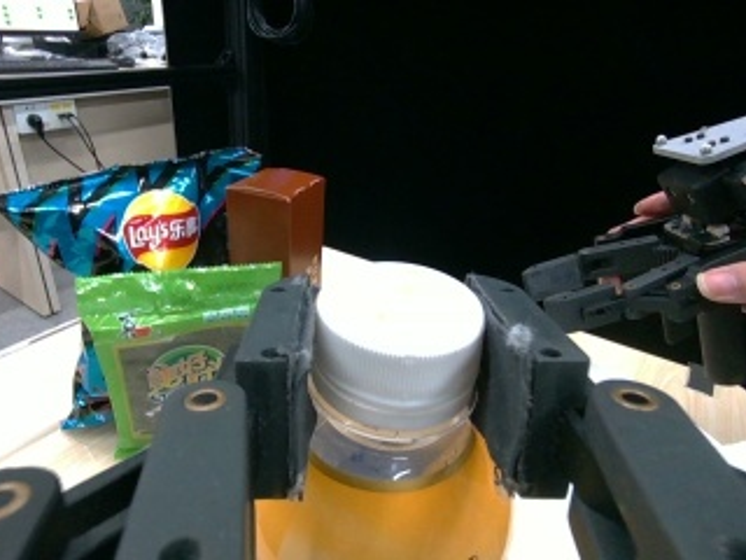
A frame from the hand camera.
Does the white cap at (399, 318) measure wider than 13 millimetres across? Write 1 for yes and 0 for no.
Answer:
1
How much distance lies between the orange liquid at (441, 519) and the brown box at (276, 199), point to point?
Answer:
approx. 256 millimetres
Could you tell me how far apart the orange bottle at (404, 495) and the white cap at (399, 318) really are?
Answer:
approx. 30 millimetres
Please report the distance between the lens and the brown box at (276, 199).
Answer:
approx. 318 millimetres
